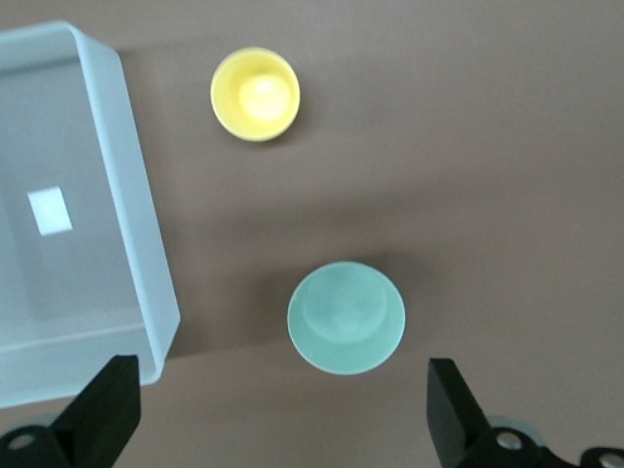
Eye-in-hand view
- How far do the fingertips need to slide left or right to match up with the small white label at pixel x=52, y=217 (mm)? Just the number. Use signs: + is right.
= -271
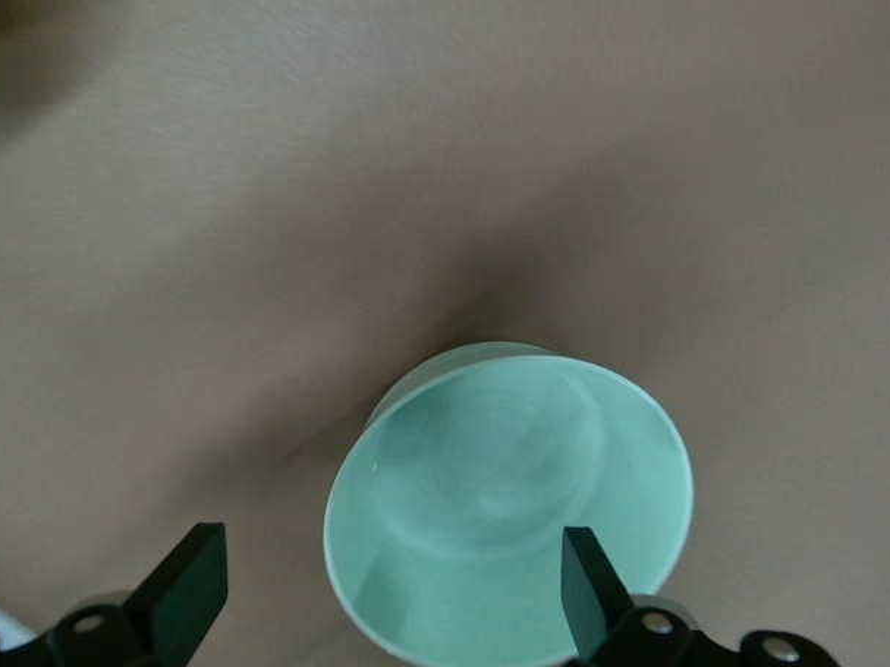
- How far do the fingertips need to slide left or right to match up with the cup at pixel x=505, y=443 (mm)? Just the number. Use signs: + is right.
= +37
